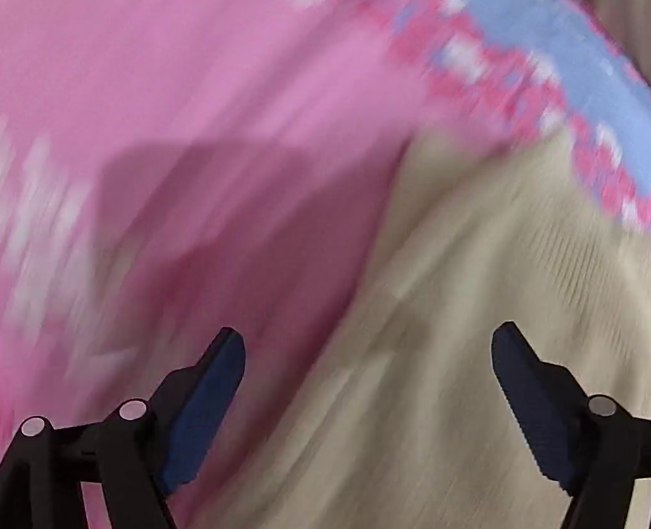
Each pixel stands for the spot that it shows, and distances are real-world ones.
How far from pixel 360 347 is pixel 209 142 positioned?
0.109 m

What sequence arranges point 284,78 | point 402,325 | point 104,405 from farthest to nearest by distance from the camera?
point 284,78, point 402,325, point 104,405

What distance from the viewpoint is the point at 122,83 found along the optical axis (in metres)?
0.153

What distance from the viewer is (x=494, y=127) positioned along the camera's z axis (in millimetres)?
222

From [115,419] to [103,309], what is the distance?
76mm

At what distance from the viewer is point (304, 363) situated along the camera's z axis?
0.154 m

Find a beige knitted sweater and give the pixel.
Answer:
[494,319]

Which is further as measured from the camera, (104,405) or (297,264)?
(297,264)

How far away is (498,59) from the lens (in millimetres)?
242

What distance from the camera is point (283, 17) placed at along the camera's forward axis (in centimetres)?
19.0

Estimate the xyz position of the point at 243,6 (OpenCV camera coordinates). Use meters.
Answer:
(-0.051, -0.145, 0.184)

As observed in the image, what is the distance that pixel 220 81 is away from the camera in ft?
0.556

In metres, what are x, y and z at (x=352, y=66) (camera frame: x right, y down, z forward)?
(0.013, -0.110, 0.196)

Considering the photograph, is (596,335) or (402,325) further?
(596,335)

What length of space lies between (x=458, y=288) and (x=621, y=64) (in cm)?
45.8

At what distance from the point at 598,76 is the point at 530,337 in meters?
0.304

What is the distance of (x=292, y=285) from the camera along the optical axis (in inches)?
6.31

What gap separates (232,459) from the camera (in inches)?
5.40
